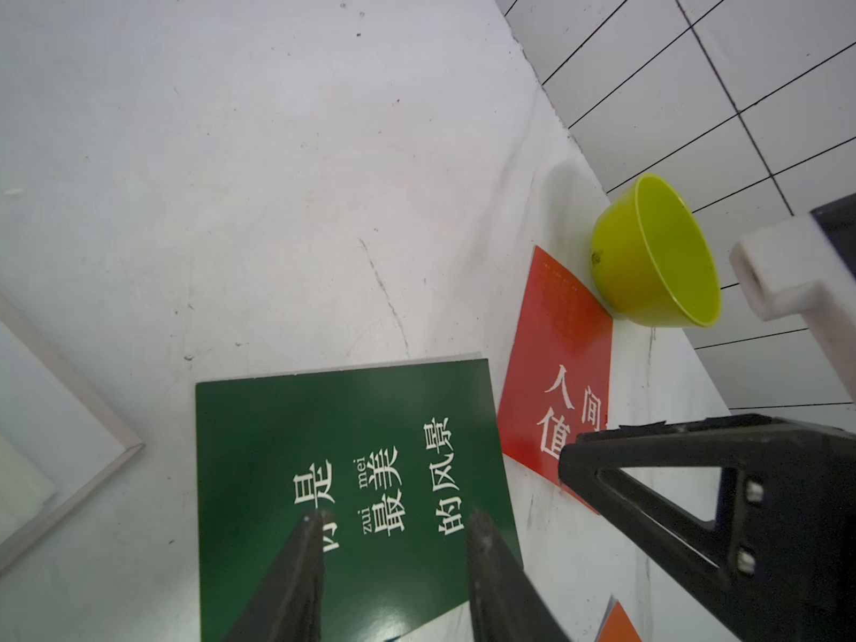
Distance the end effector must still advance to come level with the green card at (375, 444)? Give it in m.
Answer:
0.056 meters
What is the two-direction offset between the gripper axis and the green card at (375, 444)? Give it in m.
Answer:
left: 0.005 meters, down: 0.028 meters
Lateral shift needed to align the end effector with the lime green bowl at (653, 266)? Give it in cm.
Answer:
right: 17.2 centimeters
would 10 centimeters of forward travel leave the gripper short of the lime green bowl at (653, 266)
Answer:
yes
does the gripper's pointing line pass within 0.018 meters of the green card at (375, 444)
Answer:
no
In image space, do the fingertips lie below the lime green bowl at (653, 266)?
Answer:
yes
